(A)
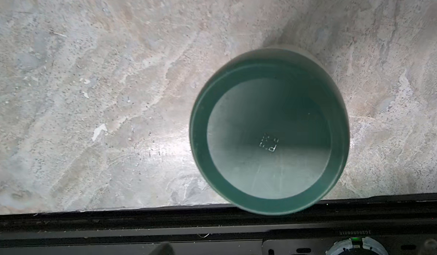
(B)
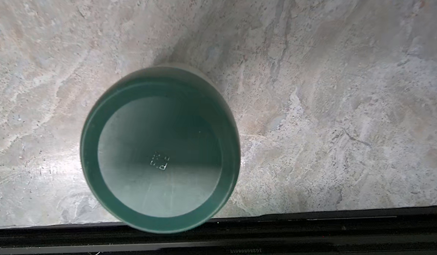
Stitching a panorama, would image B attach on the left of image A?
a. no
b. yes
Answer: a. no
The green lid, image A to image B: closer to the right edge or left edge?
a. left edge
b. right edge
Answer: a. left edge
